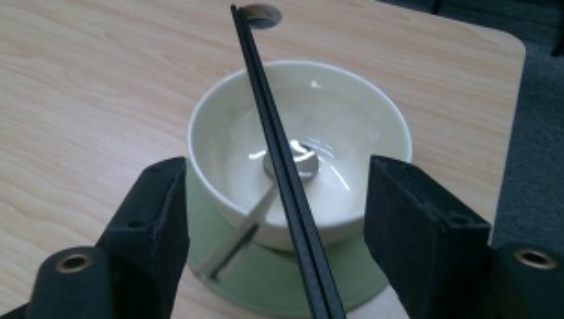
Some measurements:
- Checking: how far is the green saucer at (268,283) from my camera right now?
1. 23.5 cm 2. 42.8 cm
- 1.
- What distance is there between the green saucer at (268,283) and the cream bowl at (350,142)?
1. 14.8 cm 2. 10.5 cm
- 2.
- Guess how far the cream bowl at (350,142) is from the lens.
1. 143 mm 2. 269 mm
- 2.
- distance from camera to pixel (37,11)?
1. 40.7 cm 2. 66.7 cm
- 1.
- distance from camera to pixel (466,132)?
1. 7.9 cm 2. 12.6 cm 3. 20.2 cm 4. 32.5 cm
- 4.
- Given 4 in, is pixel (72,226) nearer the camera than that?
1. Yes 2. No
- 2.
